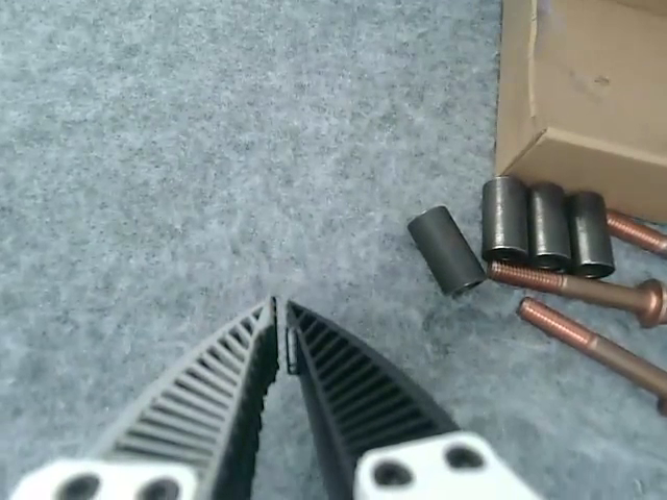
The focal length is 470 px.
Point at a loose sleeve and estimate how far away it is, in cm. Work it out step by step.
Location: (445, 248)
Endpoints: (424, 212), (467, 289)
Apparent size = sqrt((467 - 424)^2 + (289 - 212)^2) = 88 px
True size ≈ 3.2 cm
Depth = focal length * true size / apparent size = 470 * 3.2 / 88 = 17.1 cm
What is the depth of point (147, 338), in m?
0.17
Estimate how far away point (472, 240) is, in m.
0.20
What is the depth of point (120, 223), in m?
0.18
